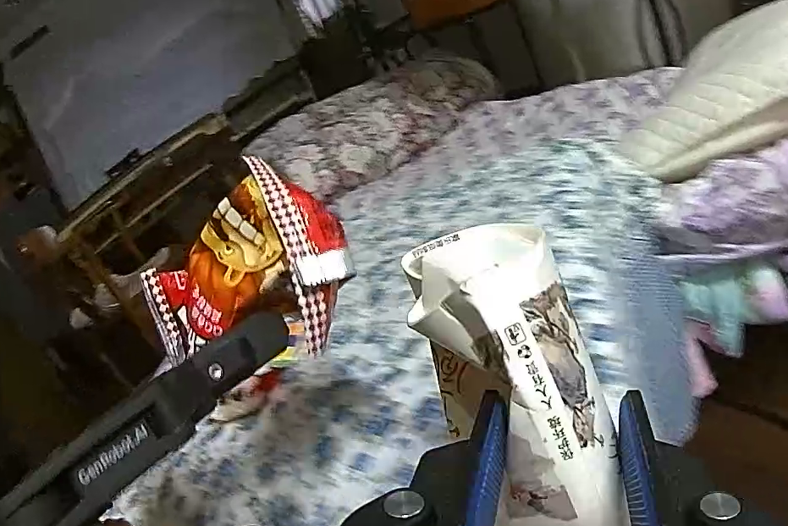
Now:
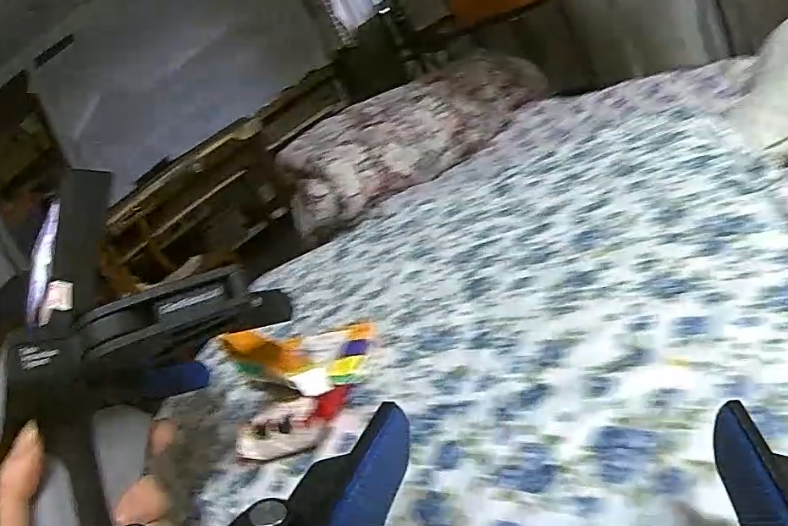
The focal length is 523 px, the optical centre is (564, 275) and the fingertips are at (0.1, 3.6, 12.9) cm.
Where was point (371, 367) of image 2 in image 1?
[299, 355]
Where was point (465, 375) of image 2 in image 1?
[356, 362]
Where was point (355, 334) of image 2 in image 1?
[290, 330]
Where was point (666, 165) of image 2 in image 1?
[528, 198]
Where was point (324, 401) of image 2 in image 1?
[265, 378]
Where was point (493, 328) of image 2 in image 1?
[379, 328]
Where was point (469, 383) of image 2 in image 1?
[358, 368]
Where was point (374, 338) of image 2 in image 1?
[302, 333]
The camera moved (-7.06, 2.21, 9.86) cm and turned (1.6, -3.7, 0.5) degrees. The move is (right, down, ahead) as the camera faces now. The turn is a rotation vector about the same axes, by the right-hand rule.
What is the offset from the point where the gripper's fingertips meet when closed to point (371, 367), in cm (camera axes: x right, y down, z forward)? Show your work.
In image 1: (299, 355)
Lens distortion: too large to triangulate
Estimated depth ≈ 26.7 cm
Right of the camera ≈ -10.4 cm
Down from the camera ≈ 5.0 cm
Offset = (right, down, depth) - fingertips = (-10.4, 5.0, 26.7) - (0.1, 3.6, 12.9) = (-10.5, 1.4, 13.8) cm
Would the fingertips close on that exact spot? no
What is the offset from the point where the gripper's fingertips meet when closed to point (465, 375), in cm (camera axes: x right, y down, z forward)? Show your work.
In image 1: (356, 362)
Lens distortion: too large to triangulate
Estimated depth ≈ 22.9 cm
Right of the camera ≈ -4.5 cm
Down from the camera ≈ 4.5 cm
Offset = (right, down, depth) - fingertips = (-4.5, 4.5, 22.9) - (0.1, 3.6, 12.9) = (-4.6, 0.9, 10.0) cm
Would the fingertips close on that exact spot? no
